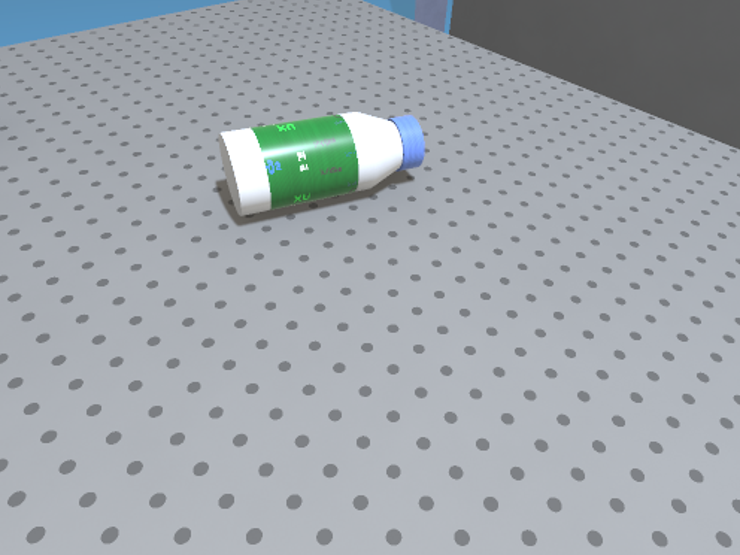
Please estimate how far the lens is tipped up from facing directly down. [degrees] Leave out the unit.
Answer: 46
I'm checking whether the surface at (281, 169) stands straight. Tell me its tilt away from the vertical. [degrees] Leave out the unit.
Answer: 28
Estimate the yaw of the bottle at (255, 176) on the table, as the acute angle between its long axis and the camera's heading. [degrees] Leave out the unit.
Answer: 65
